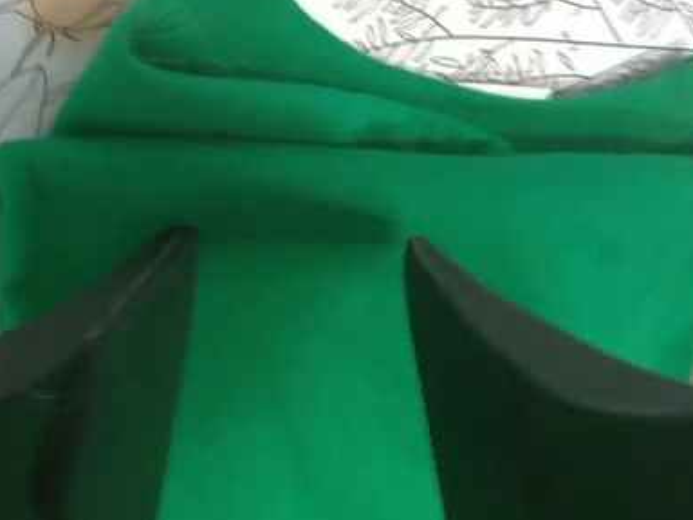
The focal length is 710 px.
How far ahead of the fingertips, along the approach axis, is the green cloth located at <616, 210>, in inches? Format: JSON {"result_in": 1.2}
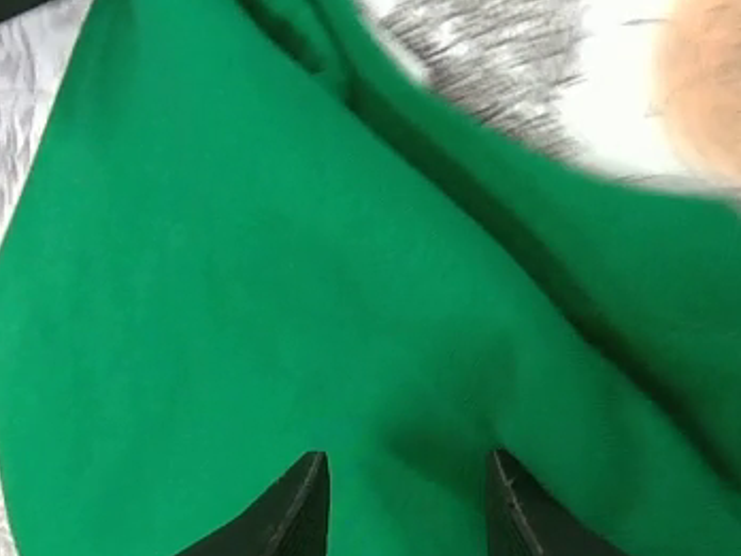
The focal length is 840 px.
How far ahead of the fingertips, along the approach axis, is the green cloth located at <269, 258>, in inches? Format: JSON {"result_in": 2.4}
